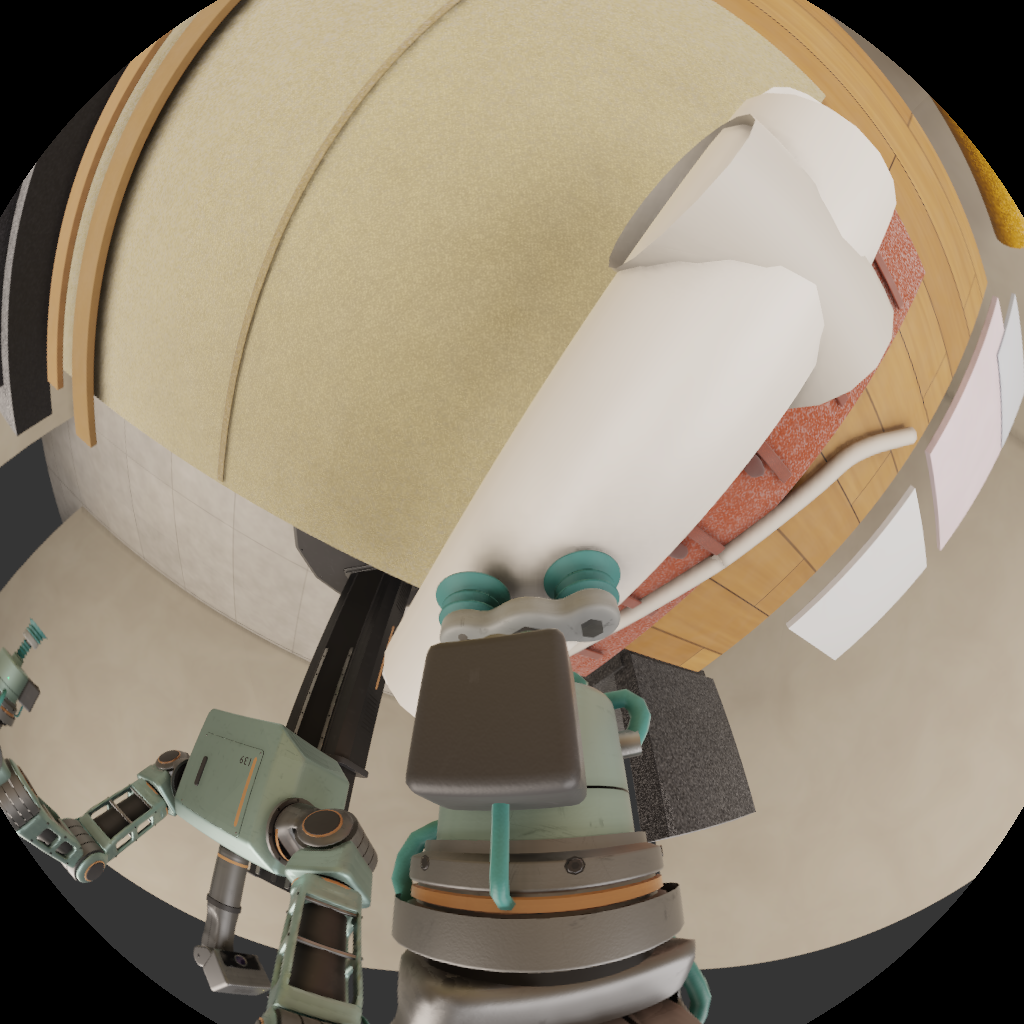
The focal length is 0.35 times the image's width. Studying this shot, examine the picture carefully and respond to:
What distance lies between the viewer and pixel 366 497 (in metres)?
0.402

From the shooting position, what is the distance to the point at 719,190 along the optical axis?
66mm

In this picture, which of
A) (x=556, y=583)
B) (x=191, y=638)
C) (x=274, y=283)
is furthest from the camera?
(x=191, y=638)

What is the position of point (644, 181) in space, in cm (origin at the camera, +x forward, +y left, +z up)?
(21.2, -12.3, 30.7)

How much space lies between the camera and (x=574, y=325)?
0.981 feet

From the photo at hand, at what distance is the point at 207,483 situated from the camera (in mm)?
1227

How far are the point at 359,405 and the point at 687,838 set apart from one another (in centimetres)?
220.6

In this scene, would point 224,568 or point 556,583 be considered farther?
point 224,568

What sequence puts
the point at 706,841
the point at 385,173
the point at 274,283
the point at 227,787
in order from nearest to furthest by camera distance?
the point at 385,173, the point at 274,283, the point at 227,787, the point at 706,841

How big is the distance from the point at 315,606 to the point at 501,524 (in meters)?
1.869

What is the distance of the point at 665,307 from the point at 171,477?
2.083m

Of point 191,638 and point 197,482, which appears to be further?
point 191,638

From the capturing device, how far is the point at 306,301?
27.5 centimetres

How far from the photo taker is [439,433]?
14.17 inches

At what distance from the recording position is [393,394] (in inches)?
13.21

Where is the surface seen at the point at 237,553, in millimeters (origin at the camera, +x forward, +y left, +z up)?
(1453, 1421, -215)

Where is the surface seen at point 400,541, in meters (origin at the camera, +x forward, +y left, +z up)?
(0.438, 0.142, -0.038)

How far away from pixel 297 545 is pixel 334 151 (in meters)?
1.164

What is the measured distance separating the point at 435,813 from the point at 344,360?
7.941 ft

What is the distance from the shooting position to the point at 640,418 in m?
0.117

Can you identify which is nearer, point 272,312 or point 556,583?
point 556,583

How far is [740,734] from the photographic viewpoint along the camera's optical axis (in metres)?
1.266

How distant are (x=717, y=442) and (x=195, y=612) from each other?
273.9 cm
